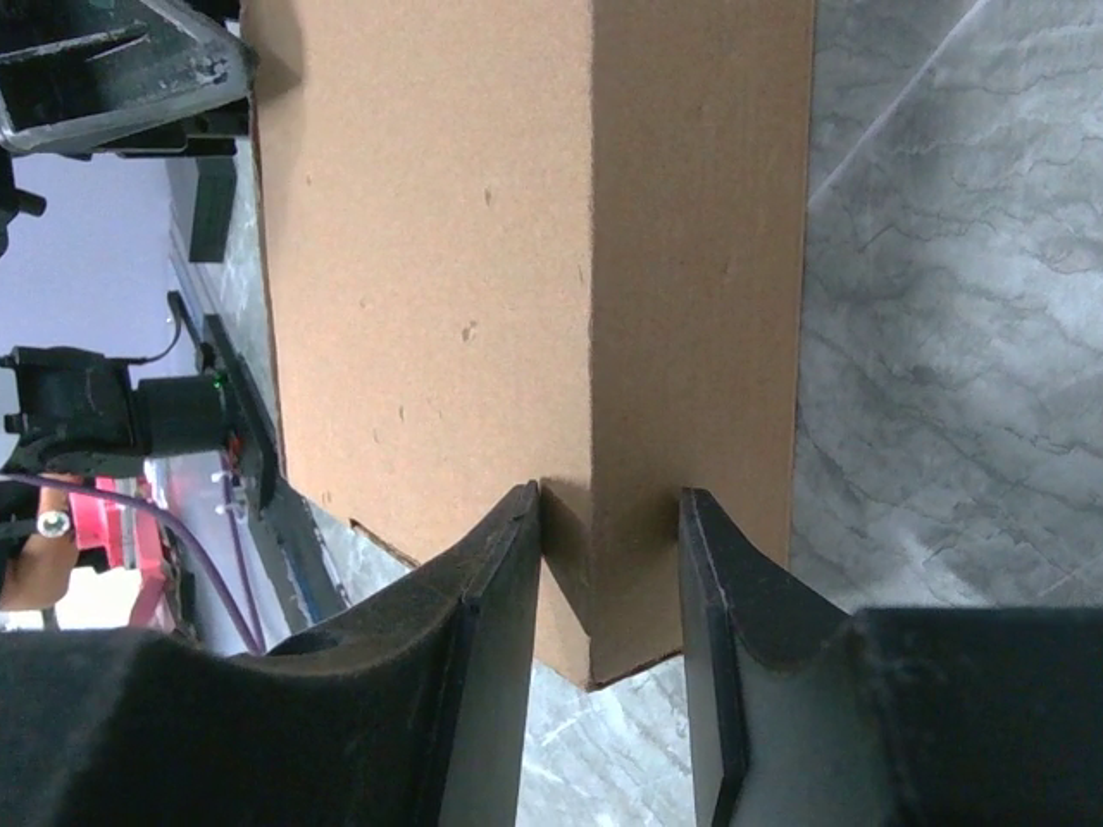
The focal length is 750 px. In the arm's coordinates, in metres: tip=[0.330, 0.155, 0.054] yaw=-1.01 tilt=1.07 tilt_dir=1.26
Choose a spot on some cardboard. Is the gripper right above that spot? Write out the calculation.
Cardboard: pixel (533, 155)
Going straight down, the gripper lands at: (774, 471)
Gap right in the image: about -0.006 m
Gap up in the image: about 0.066 m
Image right, in the arm's axes = (cos(yaw), sin(yaw)) = (cos(-1.01), sin(-1.01)) = (0.532, -0.847)
Image up, in the arm's axes = (-sin(yaw), cos(yaw)) = (0.847, 0.532)
Move = gap right * image right + gap up * image up = -0.006 * (0.532, -0.847) + 0.066 * (0.847, 0.532) = (0.053, 0.040) m
Target = tip + move = (0.330, 0.155) + (0.053, 0.040) = (0.383, 0.195) m
Distance to move = sqrt(0.053^2 + 0.040^2) = 0.066 m
Lined up (within 0.02 m)? 0.066 >= 0.02, so no
